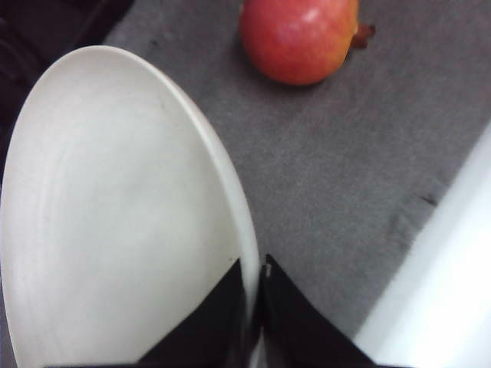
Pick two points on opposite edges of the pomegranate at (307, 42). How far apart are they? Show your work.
Physical span: about 8.6 cm
Opposite edges: (242, 42), (367, 42)
Span in the image = 367 - 242 = 125 px
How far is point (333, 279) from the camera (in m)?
0.24
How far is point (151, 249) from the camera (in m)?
0.17
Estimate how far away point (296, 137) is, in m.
0.26
